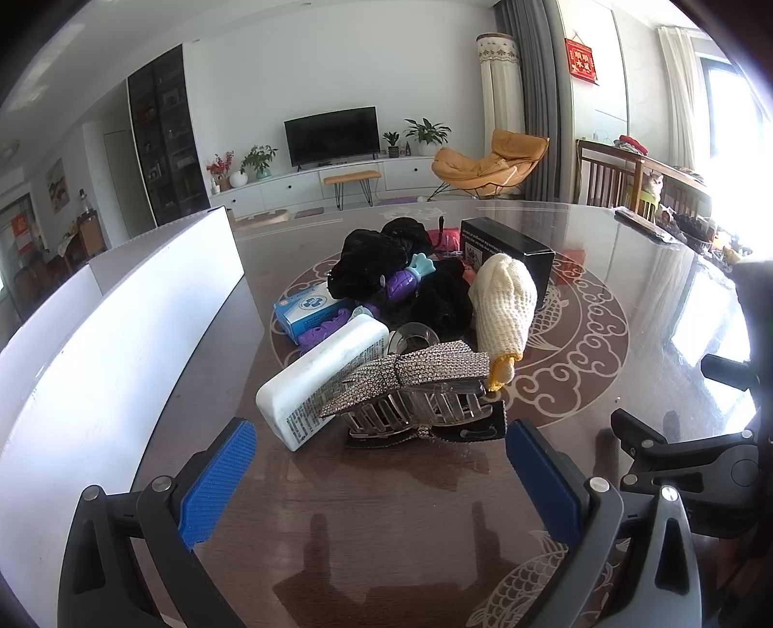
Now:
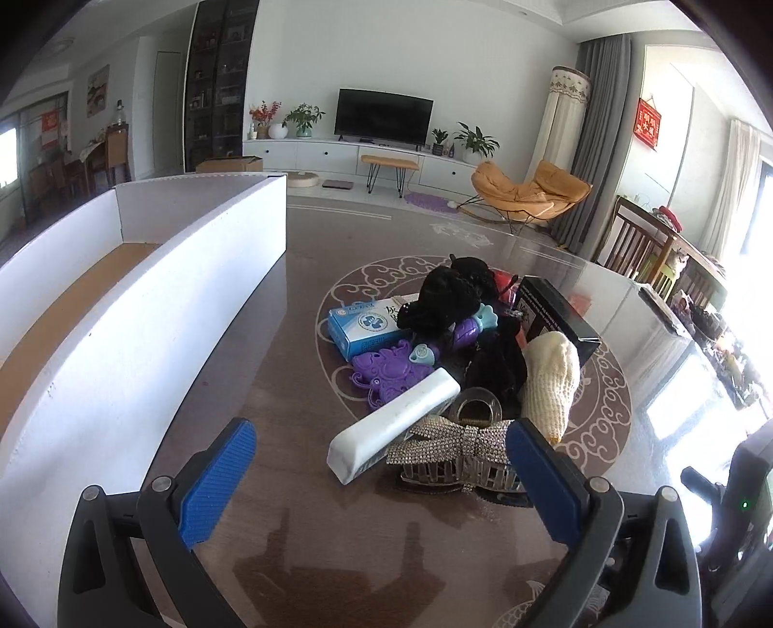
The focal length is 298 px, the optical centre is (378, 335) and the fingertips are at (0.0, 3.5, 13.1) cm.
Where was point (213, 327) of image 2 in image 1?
[179, 348]
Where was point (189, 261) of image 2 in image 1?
[141, 291]
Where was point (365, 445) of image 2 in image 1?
[281, 395]
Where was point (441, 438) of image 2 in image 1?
[366, 377]
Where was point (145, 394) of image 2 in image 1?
[120, 411]
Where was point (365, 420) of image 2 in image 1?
[281, 373]
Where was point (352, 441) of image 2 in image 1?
[269, 394]
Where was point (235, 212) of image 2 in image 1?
[176, 245]
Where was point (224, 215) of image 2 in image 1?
[166, 249]
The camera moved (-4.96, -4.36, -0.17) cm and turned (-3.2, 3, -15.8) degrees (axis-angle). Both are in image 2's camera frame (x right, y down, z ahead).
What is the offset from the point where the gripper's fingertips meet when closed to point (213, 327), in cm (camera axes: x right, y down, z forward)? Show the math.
Match in image 1: (179, 348)
Lens distortion: too large to triangulate
Estimated depth: about 21.3 cm
Right of the camera: about -13.2 cm
Down from the camera: about -0.6 cm
From the fingertips = (right, down, depth) - fingertips = (-13.2, -0.6, 21.3) - (0.0, 3.5, 13.1) = (-13.2, -4.1, 8.2) cm
Is that point where the fingertips would close? no
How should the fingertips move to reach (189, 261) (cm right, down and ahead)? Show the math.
Match in image 1: (141, 291)
Lens distortion: too large to triangulate
Estimated depth: about 16.3 cm
Right of the camera: about -12.4 cm
Down from the camera: about -4.9 cm
From the fingertips = (right, down, depth) - fingertips = (-12.4, -4.9, 16.3) - (0.0, 3.5, 13.1) = (-12.4, -8.4, 3.2) cm
Is that point where the fingertips would close? no
